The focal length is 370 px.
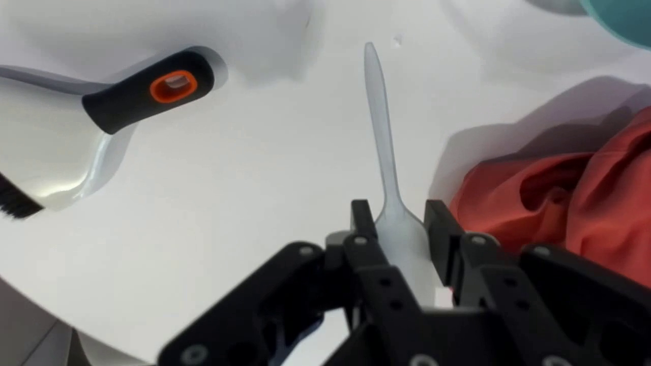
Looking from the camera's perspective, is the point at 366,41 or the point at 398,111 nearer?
the point at 366,41

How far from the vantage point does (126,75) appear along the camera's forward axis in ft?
1.044

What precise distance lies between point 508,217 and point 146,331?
19.13 inches

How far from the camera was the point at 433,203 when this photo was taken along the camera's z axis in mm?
160

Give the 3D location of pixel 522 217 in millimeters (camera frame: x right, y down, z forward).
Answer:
(163, 28, 315)

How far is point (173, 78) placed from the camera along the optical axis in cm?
29.3

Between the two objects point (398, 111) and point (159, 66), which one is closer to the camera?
point (159, 66)

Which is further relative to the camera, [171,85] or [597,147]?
[597,147]

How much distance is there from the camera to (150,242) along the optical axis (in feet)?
1.437

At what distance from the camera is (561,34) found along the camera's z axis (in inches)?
11.33

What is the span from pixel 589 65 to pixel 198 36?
0.314 m

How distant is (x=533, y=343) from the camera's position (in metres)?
0.074

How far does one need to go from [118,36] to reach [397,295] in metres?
0.312

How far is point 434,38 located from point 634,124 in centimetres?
17.8

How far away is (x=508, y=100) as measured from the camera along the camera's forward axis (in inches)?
12.76

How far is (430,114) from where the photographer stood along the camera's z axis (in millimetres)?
335

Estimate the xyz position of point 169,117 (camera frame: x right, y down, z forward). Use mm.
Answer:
(-148, -62, 345)
